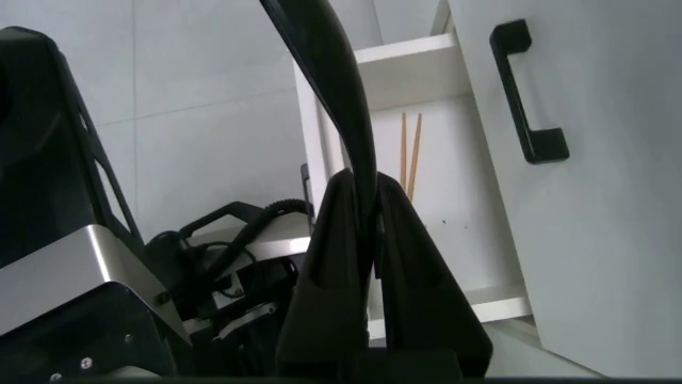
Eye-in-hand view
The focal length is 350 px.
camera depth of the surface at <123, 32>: 1.11 m
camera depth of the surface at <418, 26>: 0.50 m
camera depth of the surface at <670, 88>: 0.14 m
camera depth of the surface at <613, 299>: 0.20 m
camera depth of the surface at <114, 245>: 0.28 m
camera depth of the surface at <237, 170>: 0.96 m
